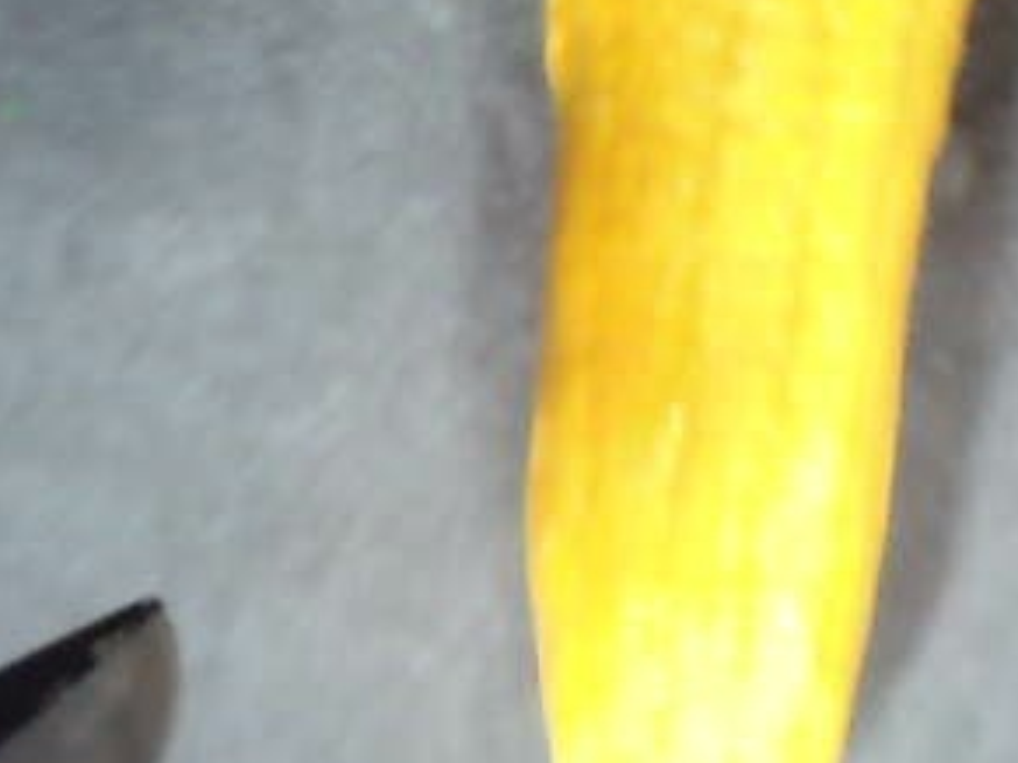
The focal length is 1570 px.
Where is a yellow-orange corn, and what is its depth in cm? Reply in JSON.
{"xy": [743, 260], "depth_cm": 14.6}
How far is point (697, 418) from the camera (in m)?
0.15
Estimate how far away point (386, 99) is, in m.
0.18
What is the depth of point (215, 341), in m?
0.19
